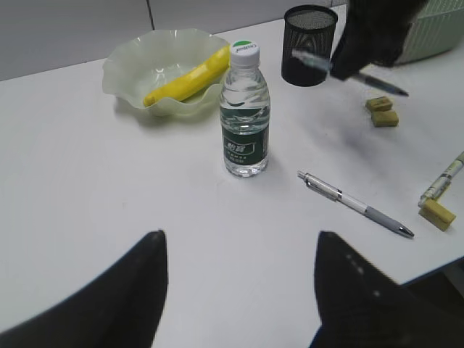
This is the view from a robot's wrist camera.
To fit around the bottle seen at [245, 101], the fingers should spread 5 cm.
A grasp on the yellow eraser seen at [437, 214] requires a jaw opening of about 2 cm.
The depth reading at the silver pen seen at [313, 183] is 44 cm.
